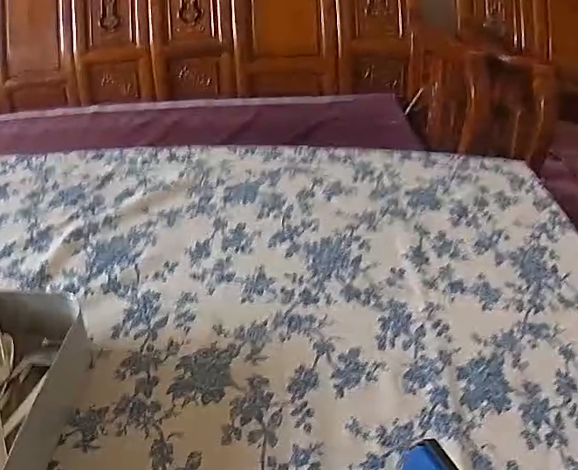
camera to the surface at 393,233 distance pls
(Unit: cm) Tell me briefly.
Approximately 60 centimetres.
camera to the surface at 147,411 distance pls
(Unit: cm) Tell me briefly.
The depth is 38 centimetres.
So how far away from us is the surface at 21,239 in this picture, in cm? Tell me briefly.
58 centimetres.
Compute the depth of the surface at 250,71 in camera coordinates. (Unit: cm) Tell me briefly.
About 137 centimetres.
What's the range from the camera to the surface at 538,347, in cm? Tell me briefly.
Somewhere near 45 centimetres.
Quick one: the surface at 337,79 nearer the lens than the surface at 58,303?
no
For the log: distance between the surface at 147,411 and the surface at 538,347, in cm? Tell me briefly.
It comes to 35 centimetres.
